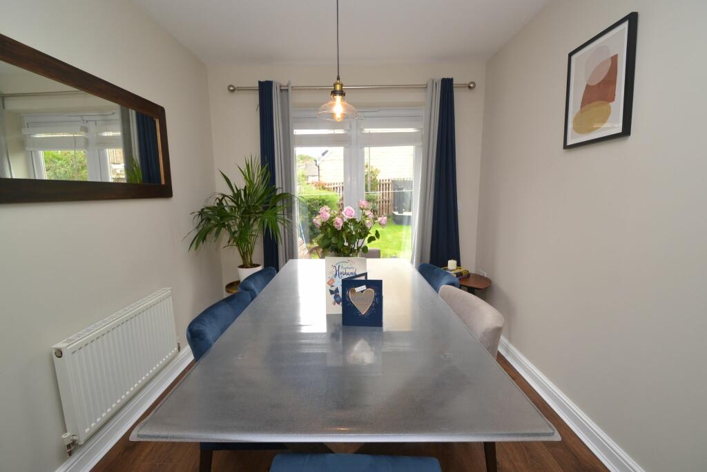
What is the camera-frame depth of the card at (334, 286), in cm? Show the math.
Opposite edges: (341, 257), (341, 313)
Actual size parallel to the image plane ≈ 25.4 cm
Apparent size = 313 - 257 = 56 px
Focal length ≈ 290 px
Distance = focal length · actual size / apparent size = 290 · 25.4 / 56 = 131.5 cm
